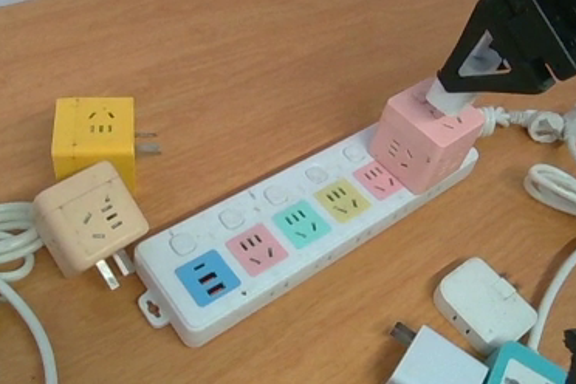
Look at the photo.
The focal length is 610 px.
> If a scanner bar swept this photo starting at its right side, which would it pass over sooner, the pink cube at (x=420, y=143) or the white power strip?
The pink cube.
> Working up from the photo's lower edge, would the white power strip be met later than the pink cube at (x=420, y=143)?
No.
> Which of the pink cube at (x=420, y=143) or the white power strip sits with a smaller gap to the image's lower border?
The white power strip.
> From the camera's view, which way, left or right, would the pink cube at (x=420, y=143) need to slide to meet the gripper?
Left.
